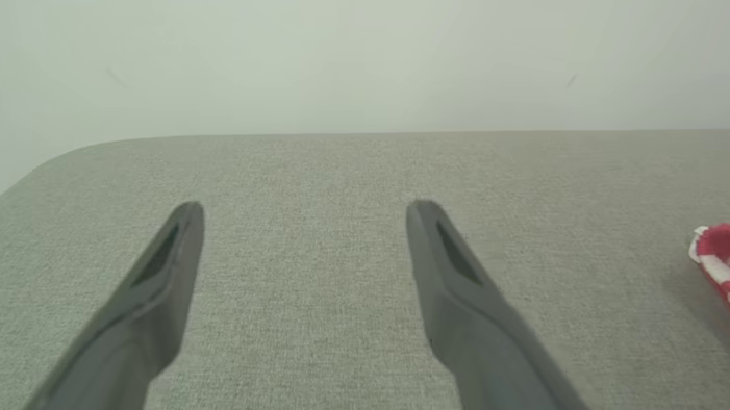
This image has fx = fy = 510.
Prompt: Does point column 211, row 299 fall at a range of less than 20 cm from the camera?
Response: no

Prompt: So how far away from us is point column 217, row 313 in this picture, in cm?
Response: 28.9 cm

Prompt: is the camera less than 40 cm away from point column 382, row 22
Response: no

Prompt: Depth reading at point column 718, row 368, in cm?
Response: 26.5 cm

